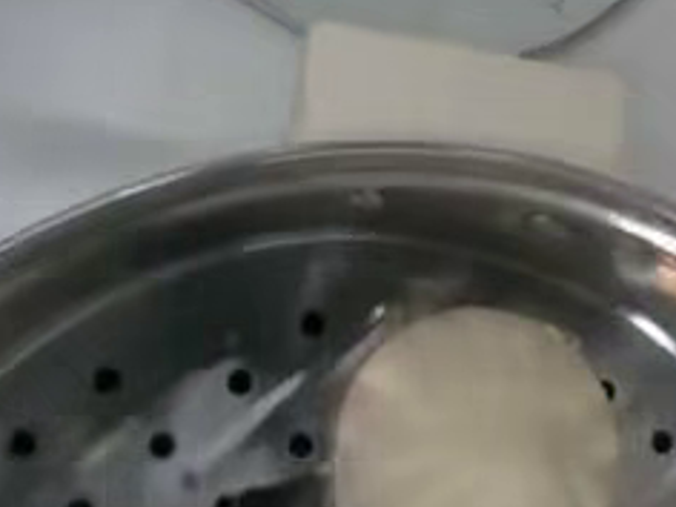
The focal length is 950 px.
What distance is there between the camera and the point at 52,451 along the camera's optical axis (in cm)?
24.9

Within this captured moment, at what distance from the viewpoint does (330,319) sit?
0.259m

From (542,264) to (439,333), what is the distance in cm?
3.2

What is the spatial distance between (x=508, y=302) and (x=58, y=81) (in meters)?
0.250

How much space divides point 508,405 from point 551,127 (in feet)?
0.230

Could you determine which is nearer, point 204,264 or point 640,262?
point 640,262

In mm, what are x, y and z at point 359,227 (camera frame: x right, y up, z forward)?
(6, 6, 242)

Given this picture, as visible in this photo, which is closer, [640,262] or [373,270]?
[640,262]

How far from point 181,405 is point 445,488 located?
74 millimetres

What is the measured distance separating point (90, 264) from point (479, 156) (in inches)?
3.67

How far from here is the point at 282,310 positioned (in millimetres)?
256

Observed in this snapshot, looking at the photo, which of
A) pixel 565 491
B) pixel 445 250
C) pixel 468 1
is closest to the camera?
pixel 565 491

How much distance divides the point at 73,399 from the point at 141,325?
1.00 inches

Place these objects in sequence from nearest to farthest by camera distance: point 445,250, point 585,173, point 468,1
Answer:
point 585,173 < point 445,250 < point 468,1

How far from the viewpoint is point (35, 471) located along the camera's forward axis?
248 millimetres

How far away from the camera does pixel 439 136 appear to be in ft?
0.689

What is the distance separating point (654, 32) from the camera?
44.3 centimetres

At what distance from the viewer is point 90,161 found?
0.414 metres

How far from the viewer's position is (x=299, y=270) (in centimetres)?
25.3

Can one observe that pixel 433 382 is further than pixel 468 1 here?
No

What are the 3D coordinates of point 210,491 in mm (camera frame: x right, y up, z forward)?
(-32, -62, 252)

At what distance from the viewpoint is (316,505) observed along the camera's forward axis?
0.828 feet

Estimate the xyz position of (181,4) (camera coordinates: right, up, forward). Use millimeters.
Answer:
(-66, 108, 428)
